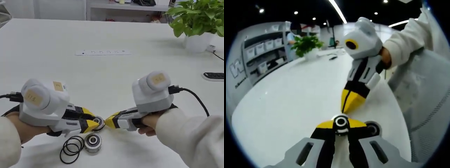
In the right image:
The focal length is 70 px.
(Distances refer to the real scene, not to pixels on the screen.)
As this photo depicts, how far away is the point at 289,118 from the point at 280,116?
0.038 metres

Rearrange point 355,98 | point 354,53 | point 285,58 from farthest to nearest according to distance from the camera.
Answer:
point 285,58, point 354,53, point 355,98

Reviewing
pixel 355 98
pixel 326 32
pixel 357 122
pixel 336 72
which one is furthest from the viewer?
pixel 326 32

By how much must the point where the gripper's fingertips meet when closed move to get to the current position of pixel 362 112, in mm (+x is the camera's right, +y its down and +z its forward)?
(48, 0, 42)

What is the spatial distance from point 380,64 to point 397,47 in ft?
0.322

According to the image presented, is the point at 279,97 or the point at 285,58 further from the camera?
the point at 285,58

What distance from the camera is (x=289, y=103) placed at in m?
0.195

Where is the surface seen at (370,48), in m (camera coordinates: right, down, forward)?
(0.056, -0.069, 0.117)

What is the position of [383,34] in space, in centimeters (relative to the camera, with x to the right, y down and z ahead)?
(281.1, -330.6, 324.7)

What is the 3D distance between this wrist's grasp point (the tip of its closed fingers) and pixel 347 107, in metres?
0.029

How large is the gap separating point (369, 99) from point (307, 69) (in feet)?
1.475

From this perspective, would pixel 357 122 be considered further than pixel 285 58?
No

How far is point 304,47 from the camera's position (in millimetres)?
597

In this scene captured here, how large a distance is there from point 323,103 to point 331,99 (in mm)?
25

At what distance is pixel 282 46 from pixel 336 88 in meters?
2.401

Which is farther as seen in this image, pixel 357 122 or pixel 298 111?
pixel 298 111

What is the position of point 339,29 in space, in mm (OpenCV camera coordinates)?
(-40, -3580, 3660)

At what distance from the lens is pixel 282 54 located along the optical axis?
6.032 ft

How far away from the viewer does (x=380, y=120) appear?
5.10 inches

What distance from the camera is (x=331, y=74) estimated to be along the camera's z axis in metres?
0.352

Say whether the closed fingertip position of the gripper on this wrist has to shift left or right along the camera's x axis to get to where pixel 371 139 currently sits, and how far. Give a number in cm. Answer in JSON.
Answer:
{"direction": "right", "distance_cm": 2.6}

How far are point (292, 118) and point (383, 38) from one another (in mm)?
5357

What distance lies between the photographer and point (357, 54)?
14.8 centimetres

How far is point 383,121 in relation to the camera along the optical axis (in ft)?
0.414

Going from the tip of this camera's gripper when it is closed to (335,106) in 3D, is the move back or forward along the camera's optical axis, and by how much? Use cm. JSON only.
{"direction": "forward", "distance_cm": 6.5}

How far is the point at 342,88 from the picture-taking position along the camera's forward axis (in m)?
0.241

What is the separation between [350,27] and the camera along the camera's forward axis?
11.637 ft
